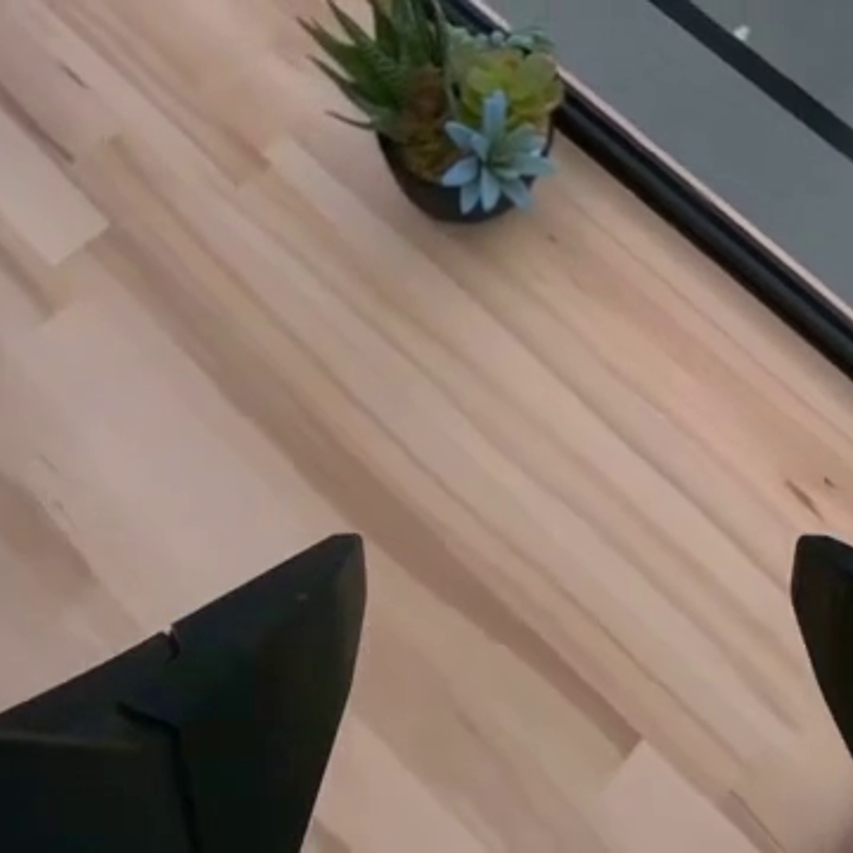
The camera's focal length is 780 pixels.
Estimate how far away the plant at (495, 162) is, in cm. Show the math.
Actual size ≈ 4.9 cm
Edges: (469, 126), (526, 205)
Apparent size = √((526 − 469)² + (205 − 126)²) = 97 px
Distance from the camera = focal length × actual size / apparent size = 780 × 4.9 / 97 = 39.4 cm
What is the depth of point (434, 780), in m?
0.38
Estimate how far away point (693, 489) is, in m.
0.45
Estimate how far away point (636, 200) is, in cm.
50.6
